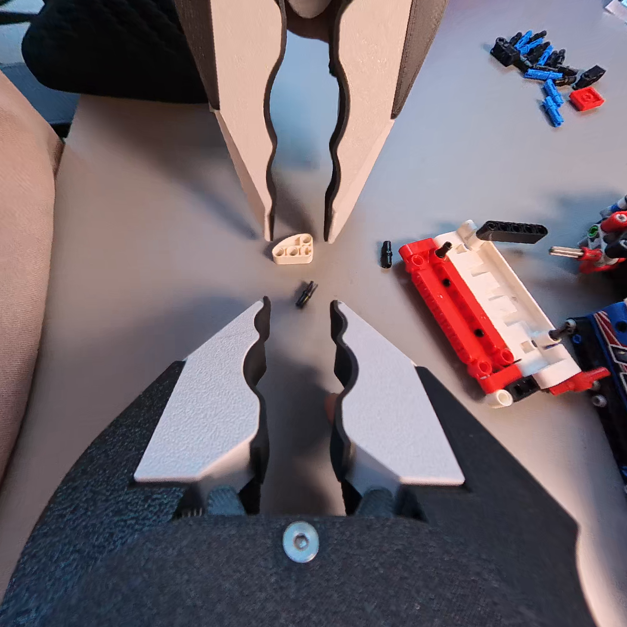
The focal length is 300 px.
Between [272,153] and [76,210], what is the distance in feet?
0.472

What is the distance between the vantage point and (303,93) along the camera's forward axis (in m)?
0.236

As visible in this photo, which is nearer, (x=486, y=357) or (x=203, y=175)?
(x=486, y=357)

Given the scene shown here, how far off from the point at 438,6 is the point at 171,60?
0.190 meters

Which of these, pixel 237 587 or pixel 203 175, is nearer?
pixel 237 587

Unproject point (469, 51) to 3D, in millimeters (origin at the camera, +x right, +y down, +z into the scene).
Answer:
(122, -205, 256)

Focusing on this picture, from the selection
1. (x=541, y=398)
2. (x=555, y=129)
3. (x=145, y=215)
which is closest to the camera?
(x=541, y=398)

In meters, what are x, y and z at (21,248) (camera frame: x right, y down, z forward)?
(-0.159, -0.035, 0.160)

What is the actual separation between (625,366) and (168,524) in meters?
0.200

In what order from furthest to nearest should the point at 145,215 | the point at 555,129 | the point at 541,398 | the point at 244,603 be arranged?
the point at 555,129 → the point at 145,215 → the point at 541,398 → the point at 244,603

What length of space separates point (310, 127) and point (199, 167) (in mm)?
83

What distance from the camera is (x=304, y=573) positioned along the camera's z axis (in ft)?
0.143

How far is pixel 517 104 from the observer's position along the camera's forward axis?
0.768ft

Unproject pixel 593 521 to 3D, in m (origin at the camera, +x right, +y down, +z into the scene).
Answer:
(0.127, 0.095, 0.136)

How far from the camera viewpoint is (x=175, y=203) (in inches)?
7.73

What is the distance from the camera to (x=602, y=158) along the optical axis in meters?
0.216

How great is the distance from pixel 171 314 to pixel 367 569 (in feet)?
0.515

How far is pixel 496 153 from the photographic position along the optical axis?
217 mm

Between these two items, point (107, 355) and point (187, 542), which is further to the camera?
point (107, 355)

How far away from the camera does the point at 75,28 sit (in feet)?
0.748

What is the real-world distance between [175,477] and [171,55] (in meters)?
0.275

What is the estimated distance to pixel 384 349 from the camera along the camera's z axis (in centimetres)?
10.1

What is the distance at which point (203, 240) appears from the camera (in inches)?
7.34
